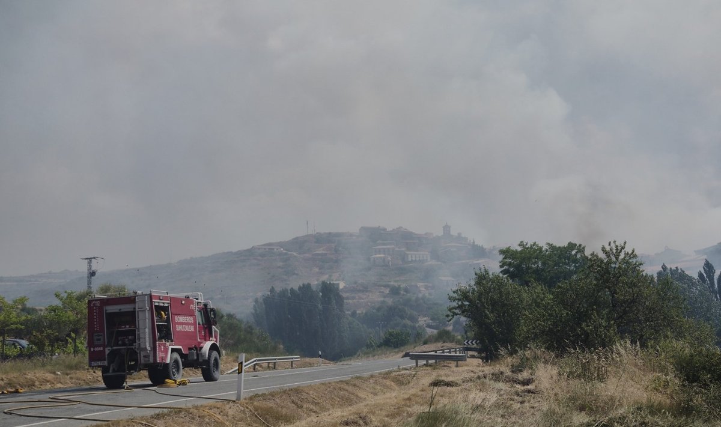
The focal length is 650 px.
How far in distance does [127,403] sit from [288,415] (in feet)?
14.3

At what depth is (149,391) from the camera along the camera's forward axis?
2045 cm

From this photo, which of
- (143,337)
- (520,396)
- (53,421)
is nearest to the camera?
(53,421)

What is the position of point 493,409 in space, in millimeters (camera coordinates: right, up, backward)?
(2946, -4349, -14305)

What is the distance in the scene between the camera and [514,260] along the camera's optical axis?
75.1m

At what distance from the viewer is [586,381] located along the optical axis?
16422mm

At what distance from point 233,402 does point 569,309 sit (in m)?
14.7

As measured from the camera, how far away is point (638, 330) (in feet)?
83.4

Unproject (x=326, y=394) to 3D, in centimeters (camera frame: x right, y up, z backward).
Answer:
(-111, -591, -2105)

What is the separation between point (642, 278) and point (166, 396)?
18499 mm

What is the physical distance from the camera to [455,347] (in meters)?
66.2

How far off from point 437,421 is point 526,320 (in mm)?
19259

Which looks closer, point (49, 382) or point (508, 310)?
point (49, 382)

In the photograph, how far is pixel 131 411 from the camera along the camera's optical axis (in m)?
15.4

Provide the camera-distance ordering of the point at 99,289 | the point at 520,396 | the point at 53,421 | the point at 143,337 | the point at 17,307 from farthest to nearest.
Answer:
the point at 99,289, the point at 17,307, the point at 143,337, the point at 520,396, the point at 53,421

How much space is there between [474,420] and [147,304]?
43.1ft

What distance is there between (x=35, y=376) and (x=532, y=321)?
19.9 meters

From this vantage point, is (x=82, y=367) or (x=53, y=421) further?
(x=82, y=367)

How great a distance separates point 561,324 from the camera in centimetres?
2522

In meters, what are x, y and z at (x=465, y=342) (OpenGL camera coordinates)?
(9.17, -11.30, -56.53)

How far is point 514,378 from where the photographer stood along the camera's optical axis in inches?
805

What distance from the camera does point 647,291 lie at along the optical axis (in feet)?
82.5

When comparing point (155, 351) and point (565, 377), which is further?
point (155, 351)
